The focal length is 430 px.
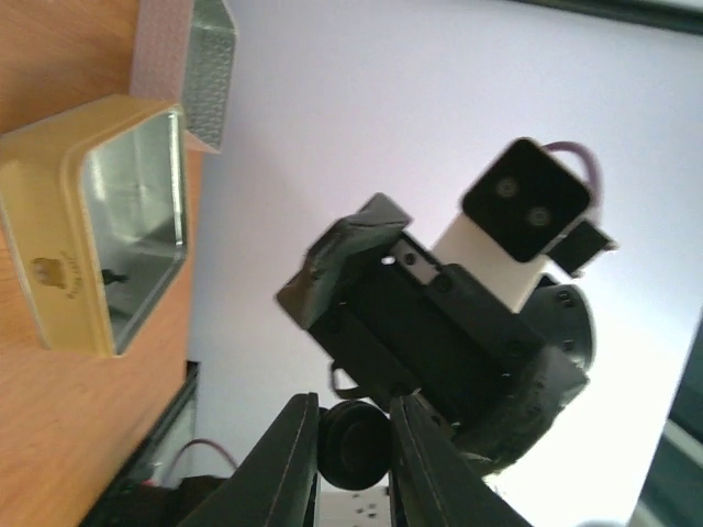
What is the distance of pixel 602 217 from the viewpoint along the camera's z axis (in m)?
0.76

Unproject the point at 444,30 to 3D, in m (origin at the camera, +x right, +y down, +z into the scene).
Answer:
(0.159, -0.387, 0.703)

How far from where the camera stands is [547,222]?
181 mm

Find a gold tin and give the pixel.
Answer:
(77, 275)

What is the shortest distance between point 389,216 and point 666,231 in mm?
821

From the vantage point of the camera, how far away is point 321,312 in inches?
7.20

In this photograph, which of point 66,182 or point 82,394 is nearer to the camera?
point 66,182

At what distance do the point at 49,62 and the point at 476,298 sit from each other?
0.34 metres

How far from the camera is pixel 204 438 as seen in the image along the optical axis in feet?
2.79

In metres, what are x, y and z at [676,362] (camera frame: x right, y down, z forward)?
(0.633, 0.189, 0.820)

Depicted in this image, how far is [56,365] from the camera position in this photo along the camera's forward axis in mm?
366

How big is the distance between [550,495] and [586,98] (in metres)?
0.78

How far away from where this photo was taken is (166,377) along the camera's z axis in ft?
2.15

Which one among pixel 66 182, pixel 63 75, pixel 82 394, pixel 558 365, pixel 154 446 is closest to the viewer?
pixel 558 365

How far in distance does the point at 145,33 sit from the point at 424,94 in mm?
453

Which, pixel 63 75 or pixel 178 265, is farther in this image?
pixel 178 265

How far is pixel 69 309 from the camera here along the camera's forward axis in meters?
0.32

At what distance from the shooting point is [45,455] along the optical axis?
1.214 feet

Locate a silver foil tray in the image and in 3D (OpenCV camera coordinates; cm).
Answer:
(203, 66), at (-19.6, -26.9, 57.9)
